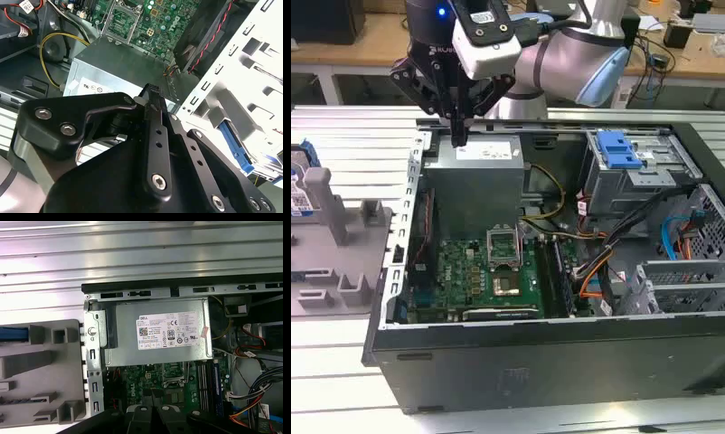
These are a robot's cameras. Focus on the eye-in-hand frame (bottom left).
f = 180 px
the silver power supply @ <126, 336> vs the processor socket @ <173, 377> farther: processor socket
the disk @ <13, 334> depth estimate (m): 0.29
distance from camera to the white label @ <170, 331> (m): 0.22
